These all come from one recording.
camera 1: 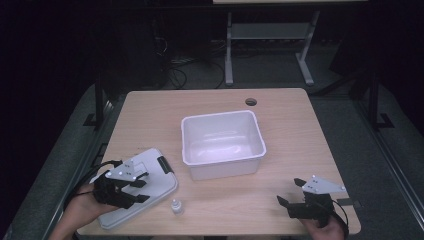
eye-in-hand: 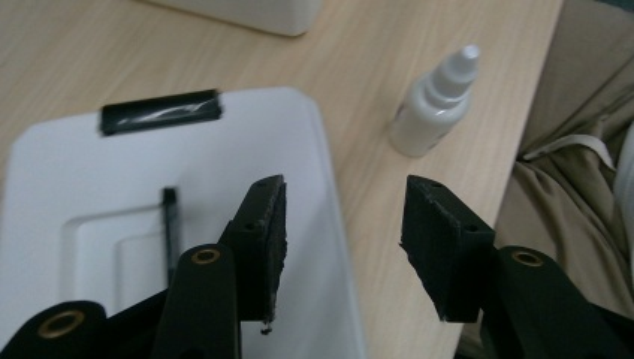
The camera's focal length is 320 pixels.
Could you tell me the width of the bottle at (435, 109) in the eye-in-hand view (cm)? 2.7
